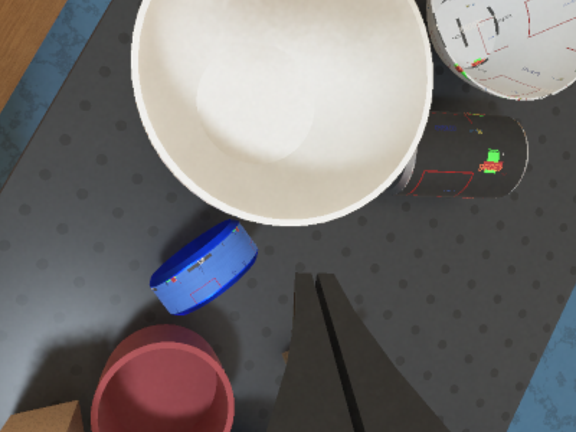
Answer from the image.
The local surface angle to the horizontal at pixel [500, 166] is 19°.
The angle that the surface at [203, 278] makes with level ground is 8°.
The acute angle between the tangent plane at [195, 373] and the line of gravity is 90°.
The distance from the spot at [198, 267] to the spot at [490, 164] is 9.9 inches.
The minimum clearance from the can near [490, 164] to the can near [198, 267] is 4.9 inches.
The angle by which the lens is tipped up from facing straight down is 16°.
